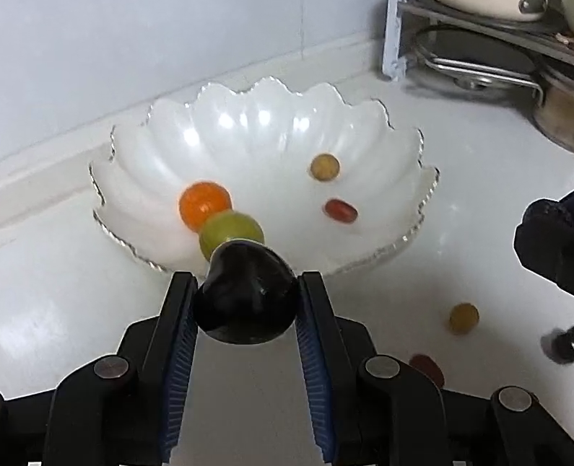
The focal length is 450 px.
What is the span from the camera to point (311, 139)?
0.453 m

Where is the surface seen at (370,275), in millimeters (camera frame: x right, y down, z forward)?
(68, 35, 356)

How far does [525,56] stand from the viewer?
1.904 ft

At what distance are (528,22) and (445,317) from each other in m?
0.401

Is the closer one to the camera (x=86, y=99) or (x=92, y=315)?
(x=92, y=315)

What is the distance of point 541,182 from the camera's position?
0.443 meters

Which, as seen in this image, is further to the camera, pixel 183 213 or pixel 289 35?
pixel 289 35

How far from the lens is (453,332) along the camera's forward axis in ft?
1.020

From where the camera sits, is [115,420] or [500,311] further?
[500,311]

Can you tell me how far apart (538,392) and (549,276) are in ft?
0.640

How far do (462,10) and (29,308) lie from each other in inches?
22.77

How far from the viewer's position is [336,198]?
1.347 ft

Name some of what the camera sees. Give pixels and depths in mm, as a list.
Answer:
- yellow fruit [464, 319]: 302 mm
- white scalloped bowl [403, 149]: 388 mm
- glossy dark plum [245, 293]: 112 mm

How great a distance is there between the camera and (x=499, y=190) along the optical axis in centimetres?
43.4

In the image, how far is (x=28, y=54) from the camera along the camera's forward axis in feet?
1.075

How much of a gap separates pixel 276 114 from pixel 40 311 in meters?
0.306

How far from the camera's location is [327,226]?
38.5 centimetres

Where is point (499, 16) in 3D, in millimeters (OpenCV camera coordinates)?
(271, -255, 455)
